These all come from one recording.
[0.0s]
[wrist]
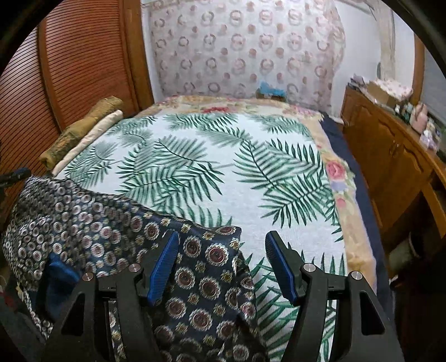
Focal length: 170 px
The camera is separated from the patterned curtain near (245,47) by 1384 mm.
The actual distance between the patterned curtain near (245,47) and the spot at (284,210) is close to 1994 mm.
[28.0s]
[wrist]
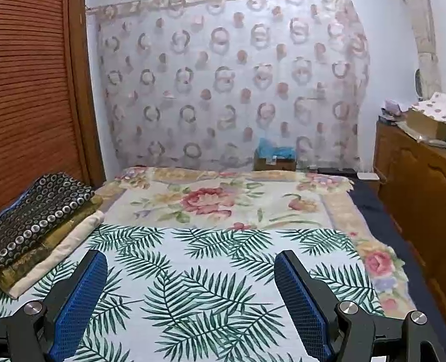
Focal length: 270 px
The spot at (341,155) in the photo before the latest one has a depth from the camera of 748 mm.
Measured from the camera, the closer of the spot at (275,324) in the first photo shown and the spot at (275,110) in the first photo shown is the spot at (275,324) in the first photo shown.
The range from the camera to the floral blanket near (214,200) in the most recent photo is 1203 mm.
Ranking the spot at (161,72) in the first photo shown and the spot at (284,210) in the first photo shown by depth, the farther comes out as the spot at (161,72) in the first photo shown.
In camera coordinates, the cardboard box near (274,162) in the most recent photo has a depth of 1953 mm.
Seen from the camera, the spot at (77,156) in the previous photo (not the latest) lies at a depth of 319 mm.
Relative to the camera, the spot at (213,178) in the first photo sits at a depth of 231 mm.
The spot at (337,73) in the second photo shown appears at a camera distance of 1857 mm.
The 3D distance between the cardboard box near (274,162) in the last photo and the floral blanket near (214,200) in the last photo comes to 887 mm.
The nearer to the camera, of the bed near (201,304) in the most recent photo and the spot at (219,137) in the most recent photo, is the bed near (201,304) in the most recent photo.
